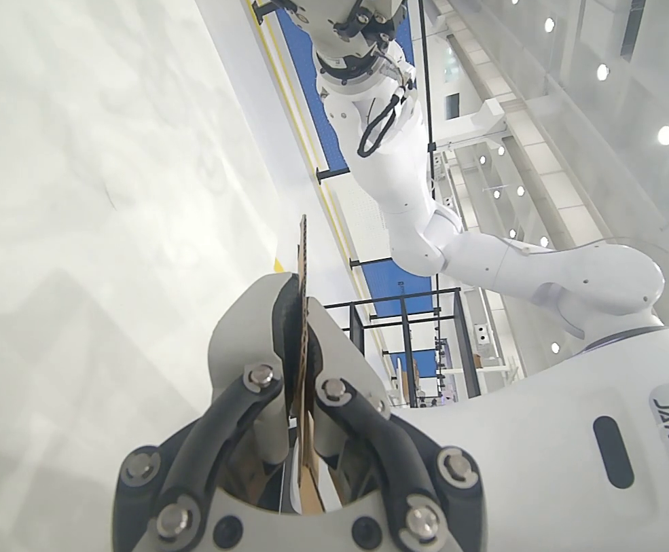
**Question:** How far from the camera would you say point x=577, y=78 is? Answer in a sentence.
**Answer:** It's about 461 centimeters away.

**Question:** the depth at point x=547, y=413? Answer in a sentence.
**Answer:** Its depth is about 38 centimeters.

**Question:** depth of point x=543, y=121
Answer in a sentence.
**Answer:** I'd say 531 centimeters.

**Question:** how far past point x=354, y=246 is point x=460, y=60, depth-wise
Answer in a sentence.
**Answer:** It's 173 centimeters deeper.

